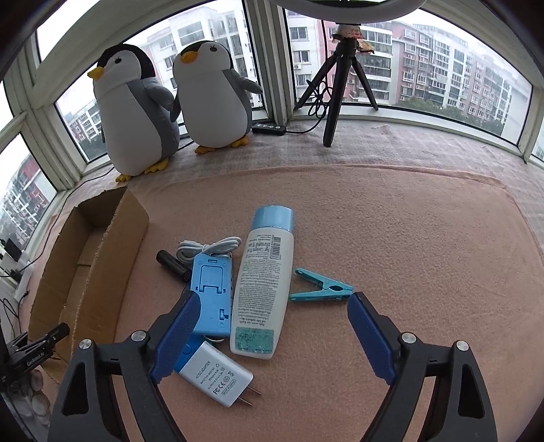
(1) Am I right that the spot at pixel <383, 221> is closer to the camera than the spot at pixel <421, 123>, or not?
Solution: Yes.
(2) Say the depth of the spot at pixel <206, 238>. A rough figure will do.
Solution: 0.24 m.
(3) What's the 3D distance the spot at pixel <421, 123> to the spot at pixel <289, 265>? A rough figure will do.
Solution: 0.48 m.
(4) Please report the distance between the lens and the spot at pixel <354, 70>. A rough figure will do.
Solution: 0.27 m.
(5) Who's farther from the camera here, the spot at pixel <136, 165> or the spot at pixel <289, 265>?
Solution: The spot at pixel <136, 165>.
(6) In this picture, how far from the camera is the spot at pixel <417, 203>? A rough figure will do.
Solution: 0.23 m.
